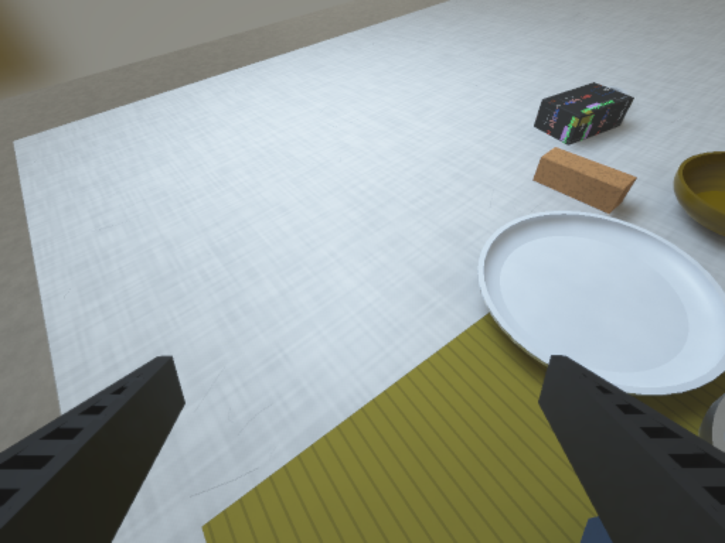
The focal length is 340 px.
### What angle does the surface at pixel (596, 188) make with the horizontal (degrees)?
89

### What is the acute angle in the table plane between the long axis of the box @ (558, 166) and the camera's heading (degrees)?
35

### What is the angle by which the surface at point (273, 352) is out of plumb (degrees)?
90

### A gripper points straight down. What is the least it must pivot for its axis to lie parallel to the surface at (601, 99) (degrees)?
89

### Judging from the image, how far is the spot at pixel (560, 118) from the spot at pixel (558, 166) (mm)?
102

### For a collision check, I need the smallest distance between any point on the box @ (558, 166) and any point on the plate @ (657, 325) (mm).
27

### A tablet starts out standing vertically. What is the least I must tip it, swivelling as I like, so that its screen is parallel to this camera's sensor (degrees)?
49

